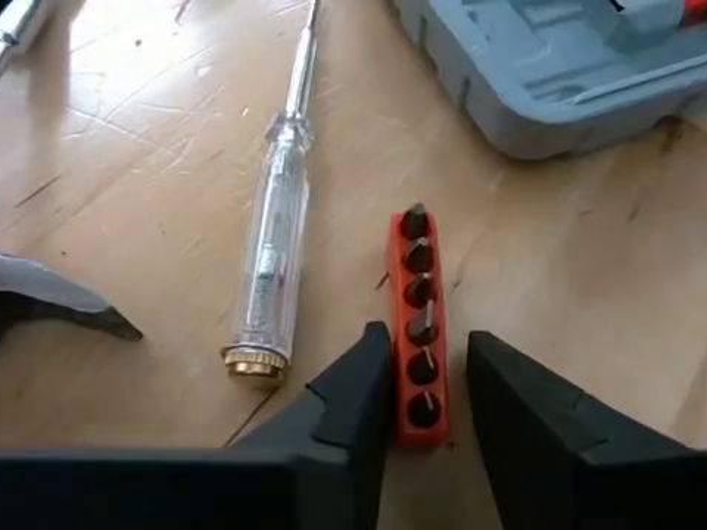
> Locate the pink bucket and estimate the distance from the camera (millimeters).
pink bucket not found
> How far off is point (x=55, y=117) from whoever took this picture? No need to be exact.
137 mm
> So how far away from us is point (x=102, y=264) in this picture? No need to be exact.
117 mm
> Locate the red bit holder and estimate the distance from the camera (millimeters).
(x=420, y=327), 98 mm
